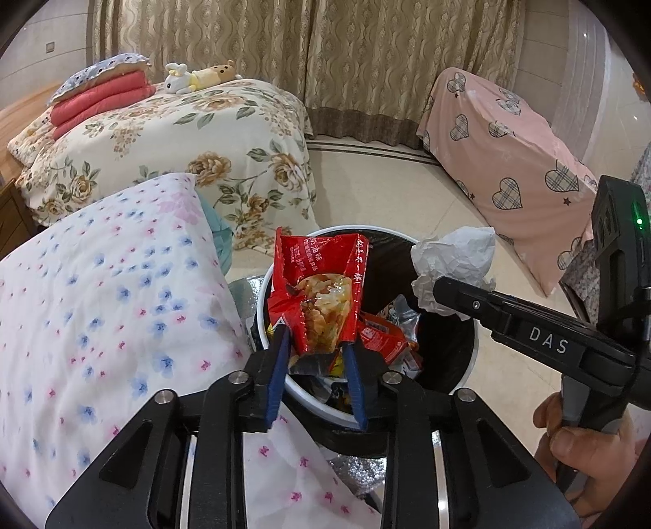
Give the depth of the spot at (488, 169) relative to the camera. Answer in cm. Number only. -> 111.2
Order the spot at (442, 207) and the spot at (138, 438) by distance to the camera: which is closest? -> spot at (138, 438)
Is the spot at (231, 151) at a shallower depth than the spot at (180, 340)? -> nope
Is the spot at (350, 116) further away from the camera than the spot at (359, 169)? -> yep
The spot at (231, 151) to the spot at (138, 438), how far (cm)? Number only. -> 79.5
